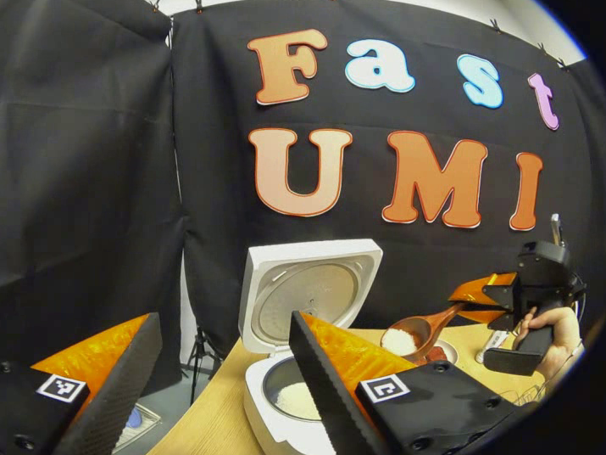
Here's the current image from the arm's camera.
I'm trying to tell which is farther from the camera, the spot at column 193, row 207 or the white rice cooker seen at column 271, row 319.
the spot at column 193, row 207
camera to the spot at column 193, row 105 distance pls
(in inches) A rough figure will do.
roughly 32 in
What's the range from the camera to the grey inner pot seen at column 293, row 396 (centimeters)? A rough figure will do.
roughly 45 cm
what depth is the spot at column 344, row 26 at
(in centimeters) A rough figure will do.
roughly 73 cm
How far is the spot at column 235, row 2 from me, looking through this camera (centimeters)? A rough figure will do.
roughly 73 cm
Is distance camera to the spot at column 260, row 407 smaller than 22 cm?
no
